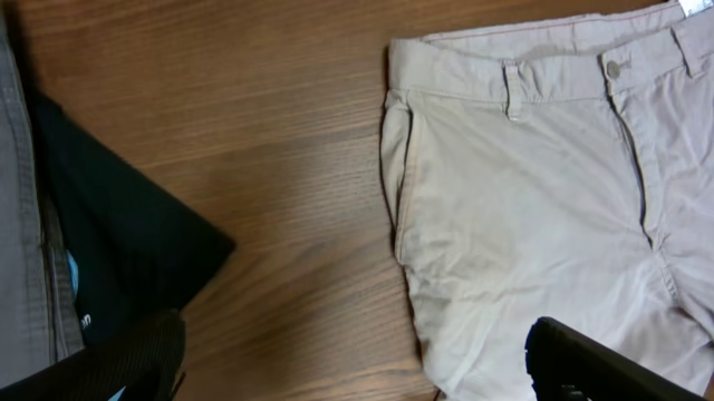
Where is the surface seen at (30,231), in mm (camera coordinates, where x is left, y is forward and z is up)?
(226, 247, -20)

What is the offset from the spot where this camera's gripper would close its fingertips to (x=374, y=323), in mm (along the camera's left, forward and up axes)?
(-15, 229, -76)

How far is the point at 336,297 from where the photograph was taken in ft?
1.051

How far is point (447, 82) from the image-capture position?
1.086ft

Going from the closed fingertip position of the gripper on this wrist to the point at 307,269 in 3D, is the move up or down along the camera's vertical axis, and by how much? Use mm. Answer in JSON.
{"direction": "down", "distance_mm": 25}

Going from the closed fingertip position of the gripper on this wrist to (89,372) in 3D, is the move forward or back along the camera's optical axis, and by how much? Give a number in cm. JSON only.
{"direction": "back", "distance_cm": 3.2}

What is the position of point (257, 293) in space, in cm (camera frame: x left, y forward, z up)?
(8.8, 31.2, -7.9)

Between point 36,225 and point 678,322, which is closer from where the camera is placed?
point 36,225

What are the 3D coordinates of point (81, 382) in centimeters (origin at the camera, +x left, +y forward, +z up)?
(4.7, 6.1, -3.1)

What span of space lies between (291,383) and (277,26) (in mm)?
313

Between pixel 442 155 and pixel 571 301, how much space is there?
0.630 ft

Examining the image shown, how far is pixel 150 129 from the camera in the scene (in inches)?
11.85

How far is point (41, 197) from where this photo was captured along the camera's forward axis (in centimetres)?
26.2

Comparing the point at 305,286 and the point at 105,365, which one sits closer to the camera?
the point at 105,365

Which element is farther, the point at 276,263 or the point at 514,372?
the point at 514,372

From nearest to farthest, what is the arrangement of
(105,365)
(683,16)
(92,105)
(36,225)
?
(105,365), (36,225), (92,105), (683,16)

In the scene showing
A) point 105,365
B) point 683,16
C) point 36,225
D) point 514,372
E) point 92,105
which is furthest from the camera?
point 683,16

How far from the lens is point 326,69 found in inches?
12.59

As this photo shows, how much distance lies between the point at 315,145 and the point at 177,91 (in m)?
0.123

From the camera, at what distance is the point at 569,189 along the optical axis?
34.9 centimetres

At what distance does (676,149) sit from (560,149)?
12.9cm

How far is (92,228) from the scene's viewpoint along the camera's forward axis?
28.4cm

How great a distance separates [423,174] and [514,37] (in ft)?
0.522

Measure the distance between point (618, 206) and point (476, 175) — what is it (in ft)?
0.499

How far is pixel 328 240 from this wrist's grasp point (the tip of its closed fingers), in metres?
0.226

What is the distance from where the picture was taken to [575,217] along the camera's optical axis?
1.149 ft

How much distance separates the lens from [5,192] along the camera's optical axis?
0.246 meters
